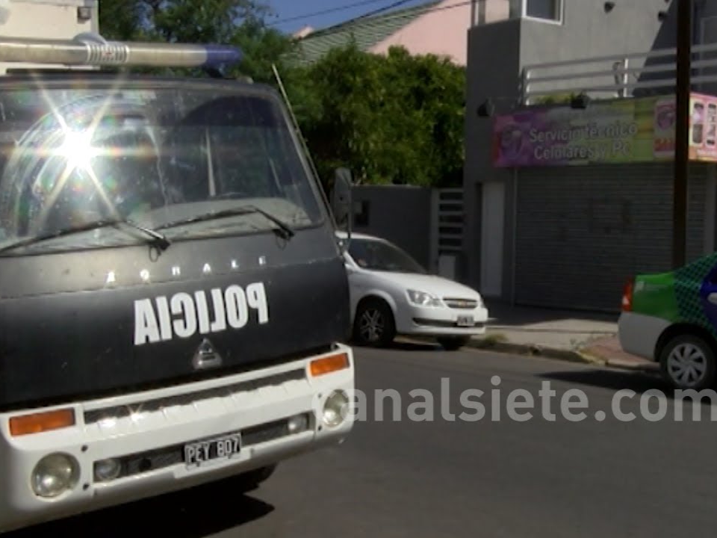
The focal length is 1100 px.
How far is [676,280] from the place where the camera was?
11.1 m

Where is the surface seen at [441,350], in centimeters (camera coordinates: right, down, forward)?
(109, 108, 1450)

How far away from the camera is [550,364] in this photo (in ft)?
44.4

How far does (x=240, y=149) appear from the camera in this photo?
5982 mm

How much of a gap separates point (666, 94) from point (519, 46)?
3499 mm

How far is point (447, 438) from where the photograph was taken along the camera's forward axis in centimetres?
849

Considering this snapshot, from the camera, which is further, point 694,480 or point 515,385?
point 515,385

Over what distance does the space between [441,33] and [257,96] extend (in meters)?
31.5

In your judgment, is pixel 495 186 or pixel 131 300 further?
pixel 495 186

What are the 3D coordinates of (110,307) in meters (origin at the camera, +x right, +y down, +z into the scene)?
(-1.14, 0.18, 5.05)

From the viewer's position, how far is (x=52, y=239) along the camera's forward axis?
199 inches

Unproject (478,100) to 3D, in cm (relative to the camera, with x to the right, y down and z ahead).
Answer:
(216, -304, 1984)

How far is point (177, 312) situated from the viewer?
5266 millimetres

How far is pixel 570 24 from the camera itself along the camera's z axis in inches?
799

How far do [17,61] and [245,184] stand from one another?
53.2 inches

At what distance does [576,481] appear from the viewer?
286 inches

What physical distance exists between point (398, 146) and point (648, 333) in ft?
50.4

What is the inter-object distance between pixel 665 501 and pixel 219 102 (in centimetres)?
364

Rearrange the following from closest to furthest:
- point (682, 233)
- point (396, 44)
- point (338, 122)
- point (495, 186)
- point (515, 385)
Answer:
1. point (515, 385)
2. point (682, 233)
3. point (495, 186)
4. point (338, 122)
5. point (396, 44)

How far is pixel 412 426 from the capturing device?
29.4 ft

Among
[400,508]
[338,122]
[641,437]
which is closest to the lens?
[400,508]

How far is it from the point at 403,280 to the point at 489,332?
196 cm

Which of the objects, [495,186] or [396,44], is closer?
[495,186]
